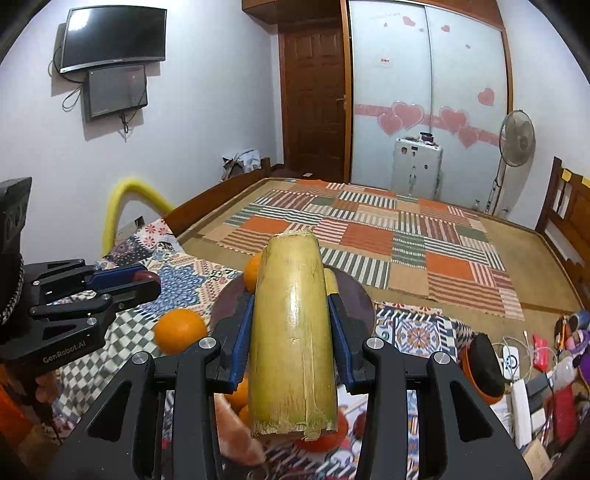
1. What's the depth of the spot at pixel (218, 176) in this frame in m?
In camera coordinates, the spot at pixel (218, 176) has a depth of 1.9 meters.
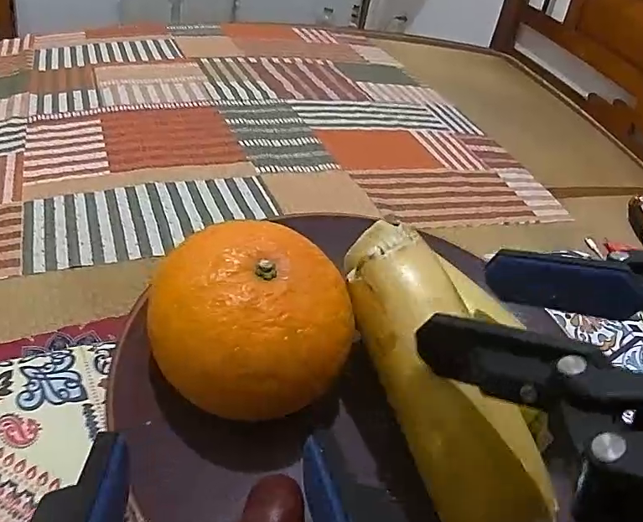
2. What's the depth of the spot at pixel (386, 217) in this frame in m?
In camera coordinates, the spot at pixel (386, 217) has a depth of 0.6 meters.
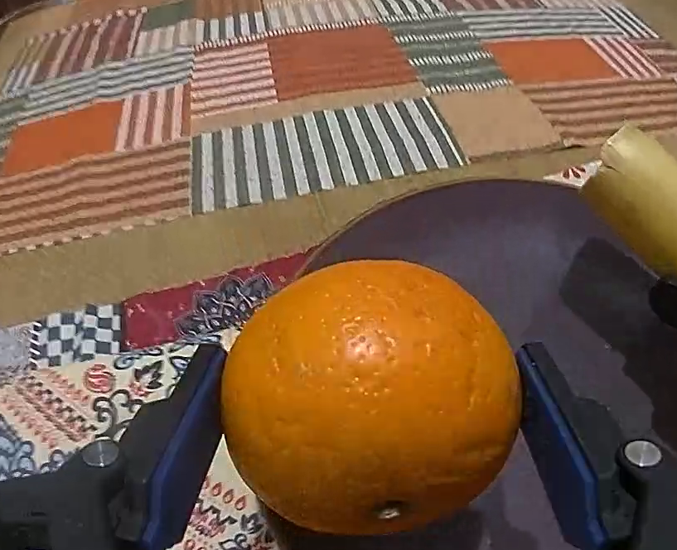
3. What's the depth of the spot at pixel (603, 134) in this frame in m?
In camera coordinates, the spot at pixel (603, 134) has a depth of 0.5 meters.
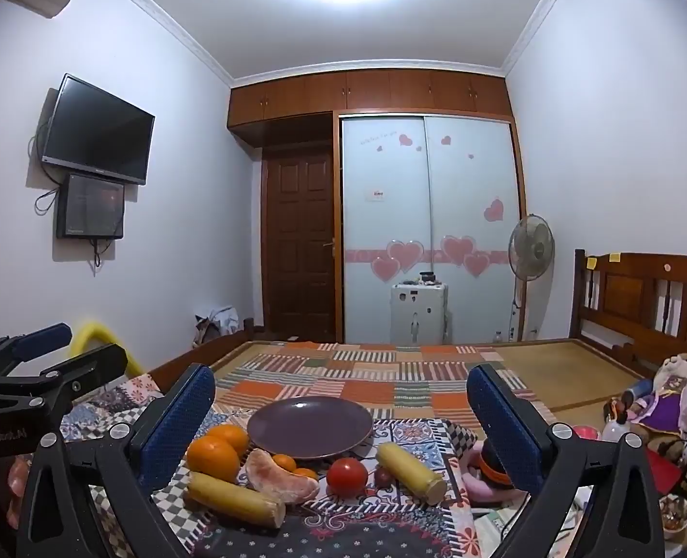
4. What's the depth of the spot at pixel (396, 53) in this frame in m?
In camera coordinates, the spot at pixel (396, 53) has a depth of 2.0 meters.
